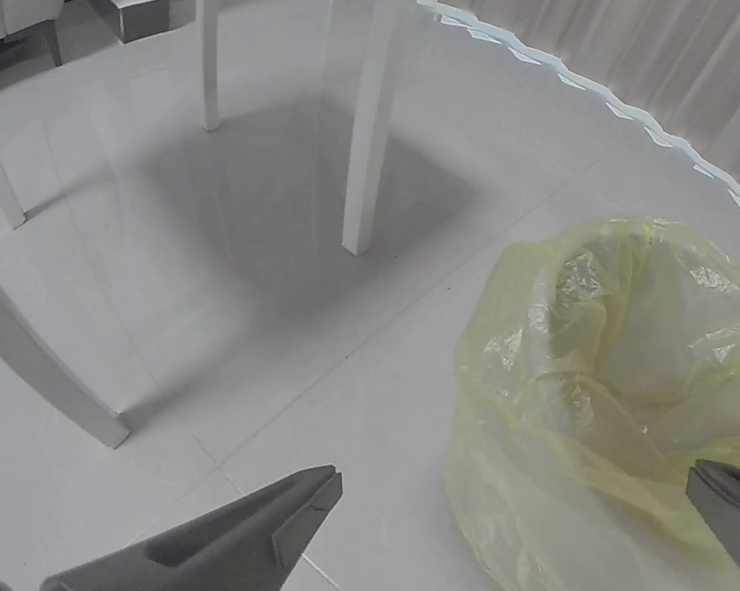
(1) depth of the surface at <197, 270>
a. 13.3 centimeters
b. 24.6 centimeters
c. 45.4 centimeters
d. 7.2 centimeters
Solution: c
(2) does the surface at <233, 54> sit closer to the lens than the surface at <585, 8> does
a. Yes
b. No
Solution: a
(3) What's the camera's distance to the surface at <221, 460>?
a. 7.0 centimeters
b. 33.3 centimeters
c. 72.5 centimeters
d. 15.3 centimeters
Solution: b
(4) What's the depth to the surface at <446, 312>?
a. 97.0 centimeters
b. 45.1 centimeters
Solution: b
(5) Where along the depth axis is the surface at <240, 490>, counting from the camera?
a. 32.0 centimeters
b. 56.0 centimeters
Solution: a
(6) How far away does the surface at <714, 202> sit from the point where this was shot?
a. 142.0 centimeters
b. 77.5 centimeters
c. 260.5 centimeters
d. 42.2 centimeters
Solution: b
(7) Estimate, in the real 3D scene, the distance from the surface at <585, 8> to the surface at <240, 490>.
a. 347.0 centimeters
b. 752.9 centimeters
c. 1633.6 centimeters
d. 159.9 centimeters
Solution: d
